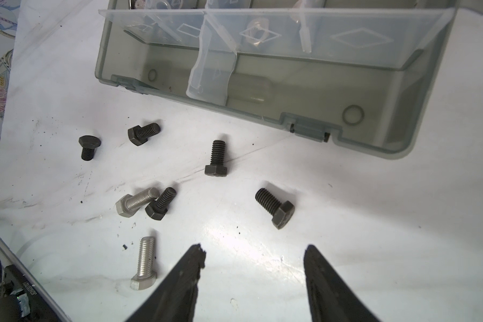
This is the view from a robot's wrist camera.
Operator: Given a maximum fingertip travel of 0.04 meters, is the dark screw seen at (281, 210) out of reach of the gripper?
a. No b. Yes
Robot: b
Operator: Is the long silver hex-head screw seen at (143, 280) farther than 0.08 meters from the gripper's fingertips by straight-line distance?
a. Yes b. No
Robot: a
